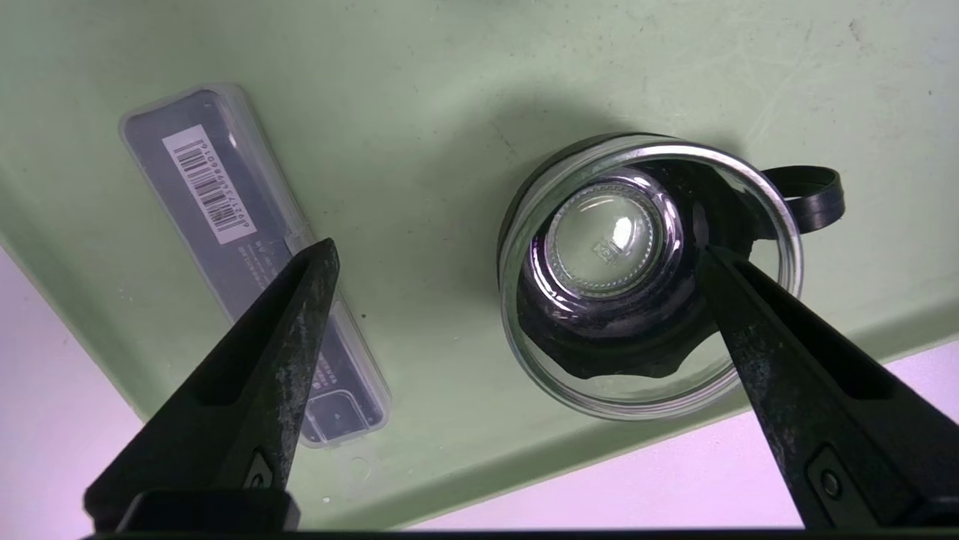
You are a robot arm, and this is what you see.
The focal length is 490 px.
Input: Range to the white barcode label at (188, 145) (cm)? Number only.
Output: 13.9
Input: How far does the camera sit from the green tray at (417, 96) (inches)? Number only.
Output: 5.9
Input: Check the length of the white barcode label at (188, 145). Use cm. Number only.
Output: 3.4
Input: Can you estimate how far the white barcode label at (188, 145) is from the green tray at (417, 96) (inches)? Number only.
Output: 2.7
